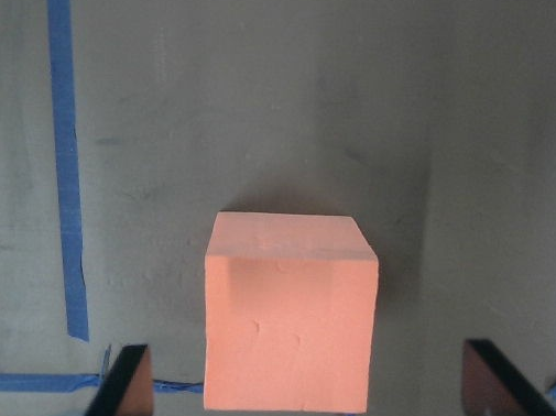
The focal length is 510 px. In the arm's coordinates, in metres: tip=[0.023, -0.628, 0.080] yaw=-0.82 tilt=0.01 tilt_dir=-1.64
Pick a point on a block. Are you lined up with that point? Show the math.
Block: at (290, 328)
Spot straight below the gripper: (299, 327)
Offset right in the picture ≈ -0.003 m
Offset up in the picture ≈ 0.000 m
Picture right, in the arm's axes = (cos(yaw), sin(yaw)) = (cos(-0.82), sin(-0.82)) = (0.682, -0.731)
Picture up, in the arm's axes = (-sin(yaw), cos(yaw)) = (0.731, 0.682)
Move = offset right · picture right + offset up · picture up = -0.003 · (0.682, -0.731) + 0.000 · (0.731, 0.682) = (-0.002, 0.002) m
Goal = tip + move = (0.023, -0.628) + (-0.002, 0.002) = (0.021, -0.626) m
Length of the move = √((-0.002)² + 0.002²) = 0.003 m
Lined up (within 0.02 m)? 0.003 < 0.02, so yes
